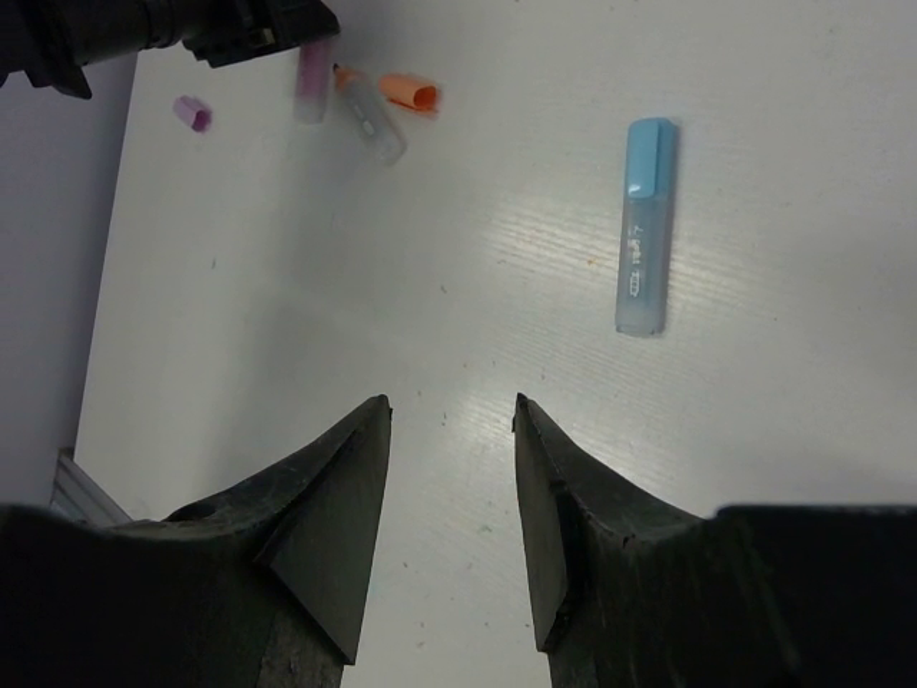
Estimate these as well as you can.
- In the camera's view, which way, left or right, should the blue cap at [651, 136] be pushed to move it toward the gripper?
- Left
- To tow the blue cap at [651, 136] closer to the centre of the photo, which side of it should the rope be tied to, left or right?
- Left
